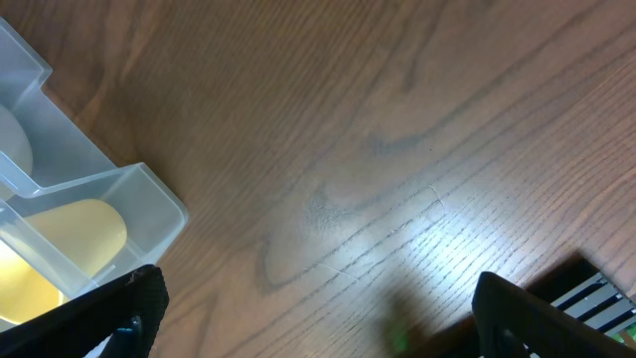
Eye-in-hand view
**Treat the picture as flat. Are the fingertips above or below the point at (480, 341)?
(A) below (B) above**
(B)

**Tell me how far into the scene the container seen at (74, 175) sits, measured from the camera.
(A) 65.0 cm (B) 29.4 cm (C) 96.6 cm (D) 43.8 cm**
(B)

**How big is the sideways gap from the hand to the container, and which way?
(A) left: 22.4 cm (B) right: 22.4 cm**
(A)

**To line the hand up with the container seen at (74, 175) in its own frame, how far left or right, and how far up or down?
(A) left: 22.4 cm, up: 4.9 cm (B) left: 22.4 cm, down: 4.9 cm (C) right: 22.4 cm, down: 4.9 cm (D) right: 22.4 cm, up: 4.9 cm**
(B)

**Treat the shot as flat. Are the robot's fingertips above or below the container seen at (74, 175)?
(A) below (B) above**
(A)

